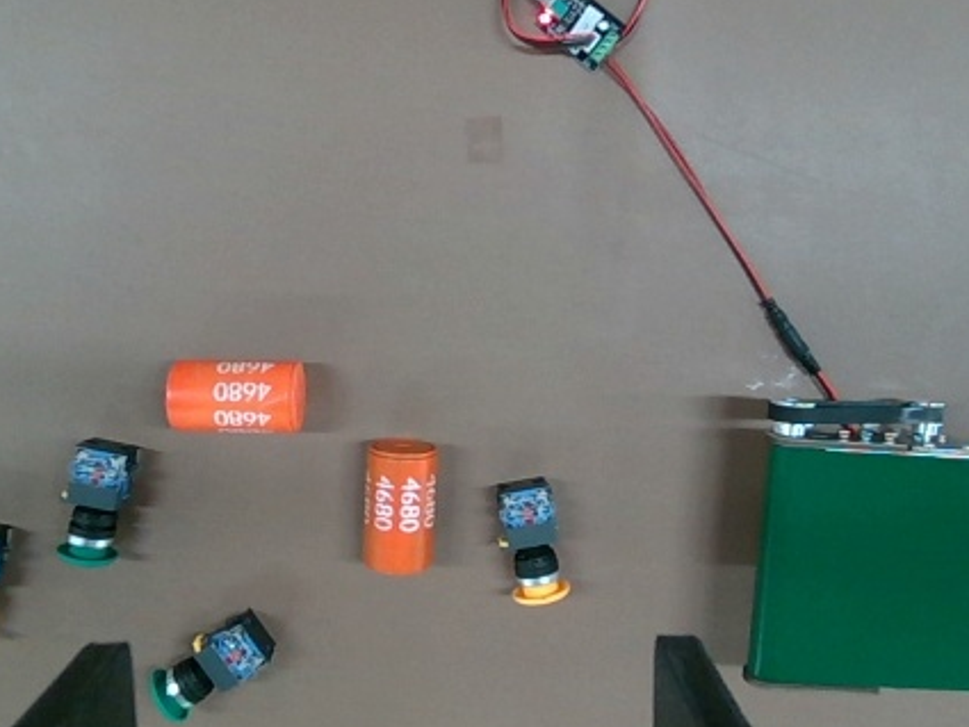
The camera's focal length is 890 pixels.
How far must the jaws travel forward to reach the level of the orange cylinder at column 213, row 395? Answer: Approximately 38.4 centimetres.
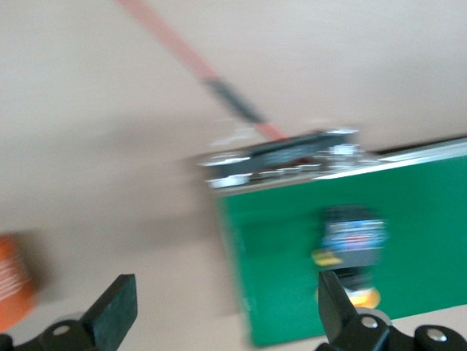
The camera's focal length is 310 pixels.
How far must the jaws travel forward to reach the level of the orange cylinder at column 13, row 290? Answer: Approximately 11.4 centimetres.
